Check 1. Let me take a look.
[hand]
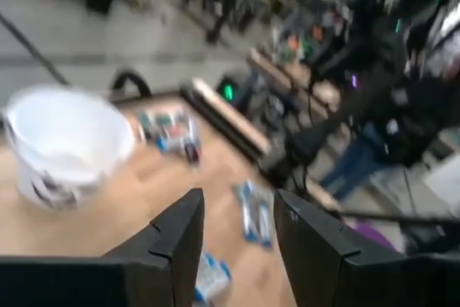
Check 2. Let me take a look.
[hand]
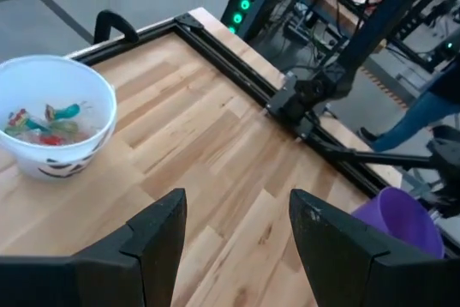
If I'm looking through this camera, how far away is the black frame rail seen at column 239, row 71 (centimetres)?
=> It's roughly 71.5cm from the lens.
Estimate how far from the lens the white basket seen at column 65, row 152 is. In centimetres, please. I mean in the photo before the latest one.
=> I'd estimate 45.5cm.
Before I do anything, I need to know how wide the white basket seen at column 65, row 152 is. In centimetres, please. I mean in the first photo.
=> Something like 14.9cm.
